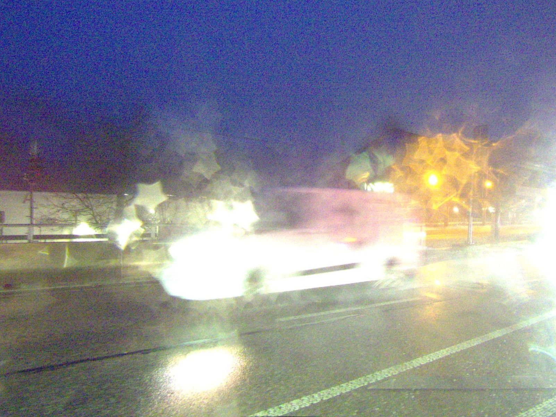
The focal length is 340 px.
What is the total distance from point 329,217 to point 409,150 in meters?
25.2

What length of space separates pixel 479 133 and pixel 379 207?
10.0m

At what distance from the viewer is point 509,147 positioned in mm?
22885

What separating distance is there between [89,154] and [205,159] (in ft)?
28.4

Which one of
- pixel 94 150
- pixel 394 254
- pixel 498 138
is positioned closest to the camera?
pixel 394 254

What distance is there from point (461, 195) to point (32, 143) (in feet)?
55.5

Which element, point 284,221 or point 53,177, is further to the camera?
point 53,177

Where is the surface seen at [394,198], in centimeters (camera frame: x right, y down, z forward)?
(237, -19, 686)

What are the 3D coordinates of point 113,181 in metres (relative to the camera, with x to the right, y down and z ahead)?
(-12.95, -2.06, 27.25)

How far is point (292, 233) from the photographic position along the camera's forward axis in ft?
18.5

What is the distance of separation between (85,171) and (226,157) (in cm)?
1100

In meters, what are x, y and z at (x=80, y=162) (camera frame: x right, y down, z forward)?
(-14.31, -3.22, 25.19)

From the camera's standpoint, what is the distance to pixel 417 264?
7.04 metres

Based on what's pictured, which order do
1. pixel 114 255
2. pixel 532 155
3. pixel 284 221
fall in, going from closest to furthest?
pixel 284 221
pixel 114 255
pixel 532 155

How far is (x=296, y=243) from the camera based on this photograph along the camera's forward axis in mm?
5643

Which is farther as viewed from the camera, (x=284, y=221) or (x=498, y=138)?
(x=498, y=138)

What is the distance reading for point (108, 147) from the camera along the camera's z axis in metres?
27.5

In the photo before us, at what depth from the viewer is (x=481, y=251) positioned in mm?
12997

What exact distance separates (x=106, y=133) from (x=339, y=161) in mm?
18408

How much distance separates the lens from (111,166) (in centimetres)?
2642

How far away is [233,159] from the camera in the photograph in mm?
30539

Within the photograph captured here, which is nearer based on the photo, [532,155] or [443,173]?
[443,173]

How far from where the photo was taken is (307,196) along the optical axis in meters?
5.99
